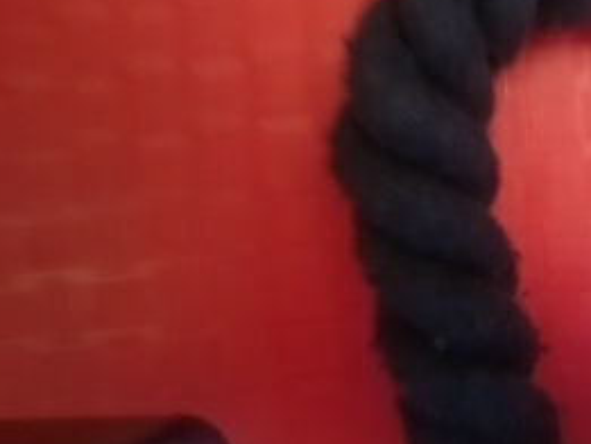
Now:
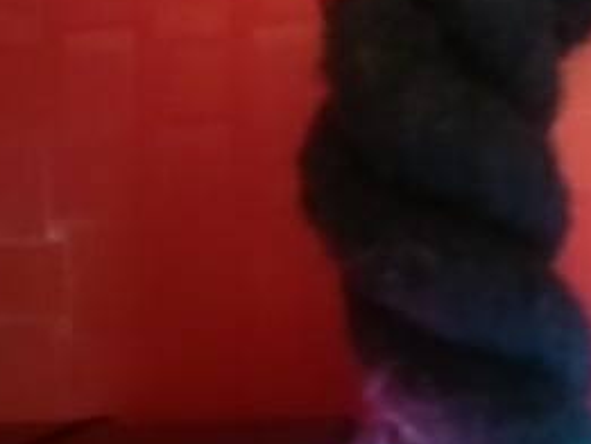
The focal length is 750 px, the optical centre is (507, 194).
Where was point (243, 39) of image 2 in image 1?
[292, 86]
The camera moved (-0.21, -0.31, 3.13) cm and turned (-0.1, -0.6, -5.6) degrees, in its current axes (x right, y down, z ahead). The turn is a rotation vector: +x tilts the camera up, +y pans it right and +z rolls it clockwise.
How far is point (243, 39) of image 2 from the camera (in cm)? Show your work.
In image 1: (292, 86)
Lens distortion: small
Without the rotation = (292, 86) rotated by (0.1, 0.6, 5.6) degrees = (312, 65)
Parallax in x = 312 - 243 = 69 px
Pixels from centre = 312 - 507 = -195 px
Depth = (focal length · move right - pixels from centre · move ahead) / parallax = (750 · (-0.21) - (-195) · 3.13) / 69 = (-157.5 - (-610.35)) / 69 = 452.85 / 69 = 6.6 cm
